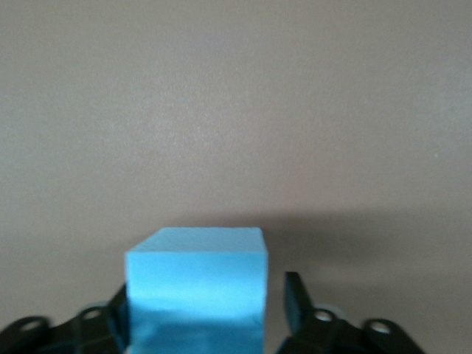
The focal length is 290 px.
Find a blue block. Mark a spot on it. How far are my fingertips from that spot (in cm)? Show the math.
Where the fingertips would meet: at (219, 282), depth ≈ 16.4 cm
Blue block: at (197, 279), depth ≈ 11.4 cm
Forward = object depth - fingertip depth = 11.4 - 16.4 = -5.0 cm
Right of the fingertips ≈ -0.5 cm
Down from the fingertips ≈ -1.9 cm
Distance = √(forward² + right² + down²) = √((-5.0)² + (-0.5)² + (-1.9)²) = 5.4 cm
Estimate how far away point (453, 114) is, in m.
0.175
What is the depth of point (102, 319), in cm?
10.8
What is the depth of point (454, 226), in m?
0.174
